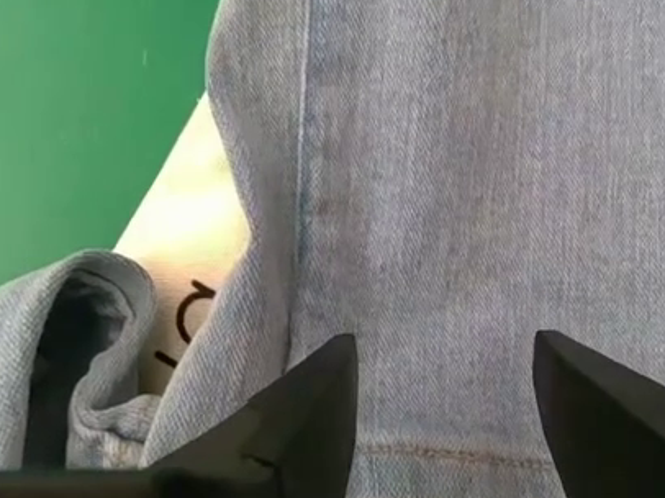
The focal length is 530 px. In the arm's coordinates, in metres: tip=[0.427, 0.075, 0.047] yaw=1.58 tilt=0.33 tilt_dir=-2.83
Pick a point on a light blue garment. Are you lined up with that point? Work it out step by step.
Light blue garment: pixel (597, 161)
Spot straight below the gripper: (442, 356)
Error right in the picture ~ 0.037 m
Error up in the picture ~ 0.047 m
Picture right, in the arm's axes = (cos(yaw), sin(yaw)) = (cos(1.58), sin(1.58)) = (-0.009, 1.000)
Picture up, in the arm's axes = (-sin(yaw), cos(yaw)) = (-1.000, -0.009)
Move = error right * picture right + error up * picture up = 0.037 * (-0.009, 1.000) + 0.047 * (-1.000, -0.009) = (-0.047, 0.037) m
New position = tip + move = (0.427, 0.075) + (-0.047, 0.037) = (0.380, 0.112) m
Distance to move = sqrt((-0.047)**2 + 0.037**2) = 0.060 m
Lined up (within 0.02 m)? 0.060 >= 0.02, so no
